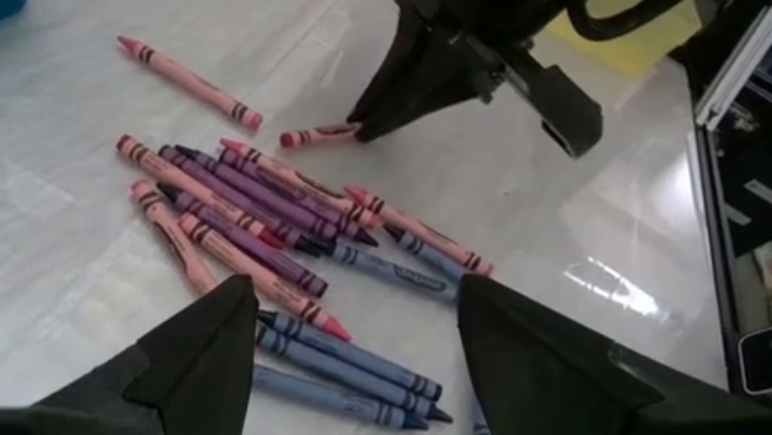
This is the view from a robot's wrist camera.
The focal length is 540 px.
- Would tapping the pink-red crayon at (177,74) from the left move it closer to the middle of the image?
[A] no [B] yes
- [B] yes
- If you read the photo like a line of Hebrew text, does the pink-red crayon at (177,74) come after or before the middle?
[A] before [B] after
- [B] after
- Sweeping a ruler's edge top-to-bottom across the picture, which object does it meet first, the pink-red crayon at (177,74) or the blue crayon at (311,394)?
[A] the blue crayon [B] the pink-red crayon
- [B] the pink-red crayon
